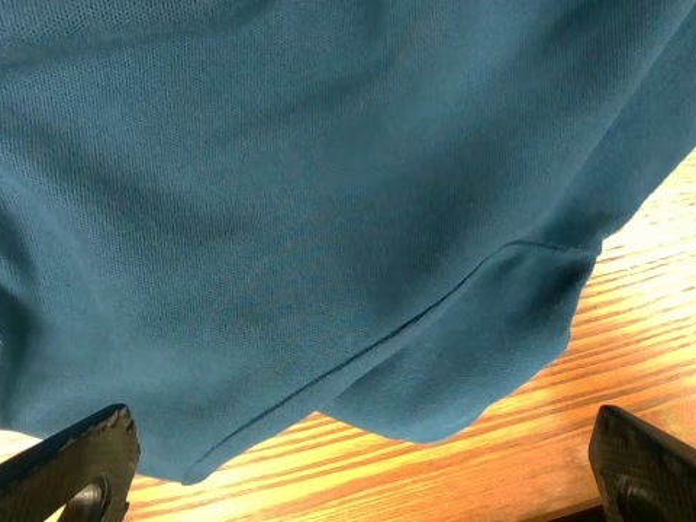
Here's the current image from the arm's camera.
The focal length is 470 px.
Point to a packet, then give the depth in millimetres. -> not visible
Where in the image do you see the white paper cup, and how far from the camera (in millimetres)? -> no white paper cup visible
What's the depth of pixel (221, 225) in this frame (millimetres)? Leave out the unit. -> 183
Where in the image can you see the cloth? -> (267, 190)
